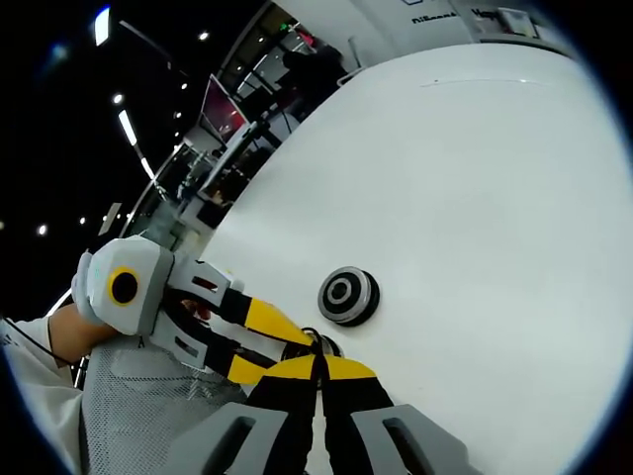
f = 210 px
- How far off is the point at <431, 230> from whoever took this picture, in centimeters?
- about 14.4 centimeters
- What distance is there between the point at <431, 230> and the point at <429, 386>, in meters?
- about 0.111 meters
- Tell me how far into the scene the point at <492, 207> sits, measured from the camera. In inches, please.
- about 4.6 inches
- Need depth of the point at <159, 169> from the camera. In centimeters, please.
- about 345.4 centimeters
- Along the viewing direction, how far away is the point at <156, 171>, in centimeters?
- about 342.2 centimeters
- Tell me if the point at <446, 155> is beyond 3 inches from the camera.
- yes
